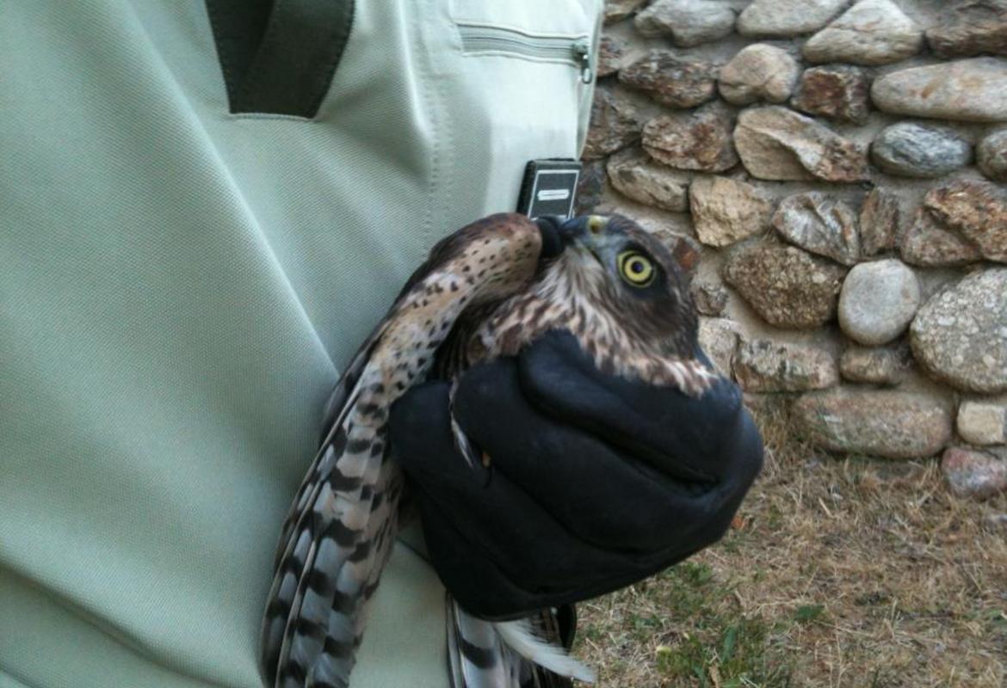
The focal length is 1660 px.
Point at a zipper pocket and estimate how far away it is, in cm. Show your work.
Position in the image: (528, 46)
Edges: (458, 31), (590, 57)
Span in pixels = sqrt((590 - 458)^2 + (57 - 31)^2) = 135 px
Physical span: about 5.5 cm
Distance = focal length * physical span / span in pixels = 1660 * 5.5 / 135 = 67.6 cm
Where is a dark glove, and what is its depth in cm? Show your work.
Position in the image: (569, 476)
Edges: (415, 489), (759, 462)
Span in pixels = sqrt((759 - 415)^2 + (489 - 462)^2) = 345 px
Physical span: about 12.5 cm
Distance = focal length * physical span / span in pixels = 1660 * 12.5 / 345 = 60.1 cm
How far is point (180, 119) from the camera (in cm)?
55.9
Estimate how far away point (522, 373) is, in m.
0.599
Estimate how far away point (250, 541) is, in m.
0.603
